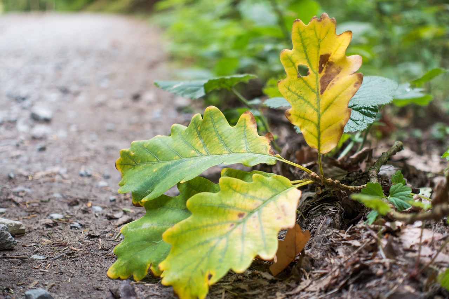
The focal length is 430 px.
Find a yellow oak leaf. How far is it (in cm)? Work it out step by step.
Pixel: (319, 81)
Opposite edges: (320, 16), (322, 152)
Apparent size = √((322 − 320)² + (152 − 16)²) = 136 px
Physical size ≈ 9.4 cm
Depth = focal length × physical size ÷ apparent size = 430 × 9.4 ÷ 136 = 29.7 cm
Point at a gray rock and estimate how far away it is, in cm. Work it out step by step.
Pixel: (38, 294)
Opposite edges: (25, 293), (52, 296)
Apparent size = √((52 − 25)² + (296 − 293)²) = 27 px
Physical size ≈ 1.7 cm
Depth = focal length × physical size ÷ apparent size = 430 × 1.7 ÷ 27 = 27.1 cm
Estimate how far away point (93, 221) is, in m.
0.366
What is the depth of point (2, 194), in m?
0.388
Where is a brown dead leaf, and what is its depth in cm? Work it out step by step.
Pixel: (289, 248)
Opposite edges: (272, 273), (301, 229)
Apparent size = √((301 − 272)² + (273 − 229)²) = 53 px
Physical size ≈ 3.5 cm
Depth = focal length × physical size ÷ apparent size = 430 × 3.5 ÷ 53 = 28.4 cm
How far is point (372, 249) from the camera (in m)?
0.265
